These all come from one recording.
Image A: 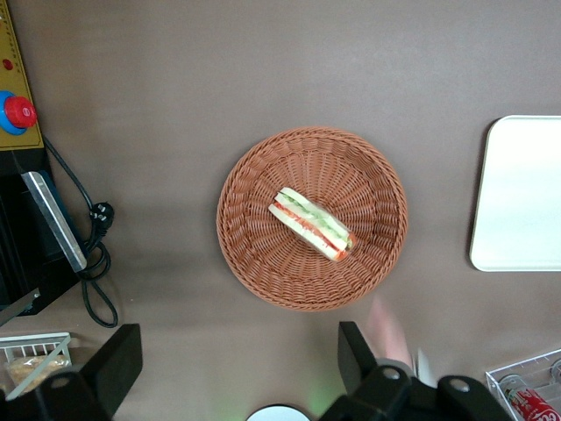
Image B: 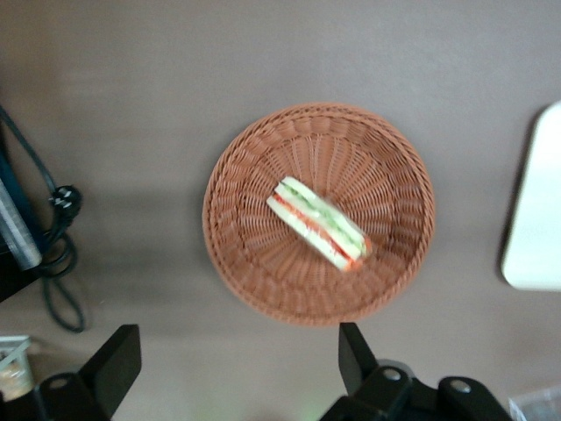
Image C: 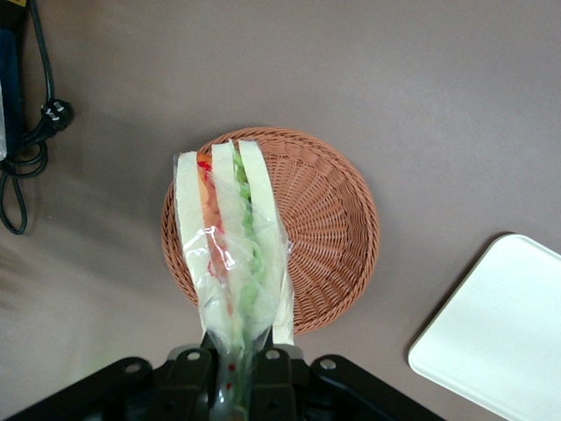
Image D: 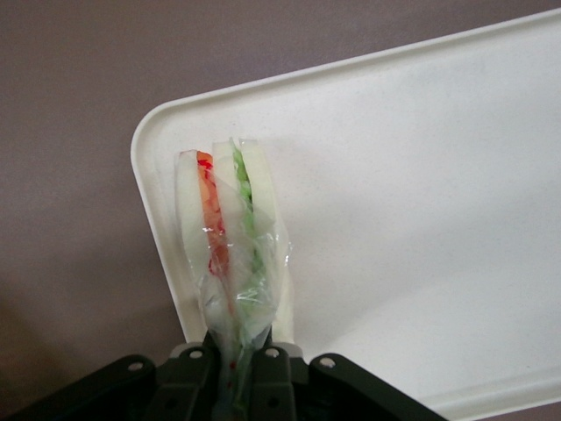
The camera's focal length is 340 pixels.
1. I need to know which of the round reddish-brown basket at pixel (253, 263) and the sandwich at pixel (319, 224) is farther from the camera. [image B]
the round reddish-brown basket
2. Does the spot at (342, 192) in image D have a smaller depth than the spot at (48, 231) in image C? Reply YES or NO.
YES
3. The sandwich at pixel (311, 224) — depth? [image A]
around 47.8 cm
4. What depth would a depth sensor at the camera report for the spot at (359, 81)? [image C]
around 44.1 cm
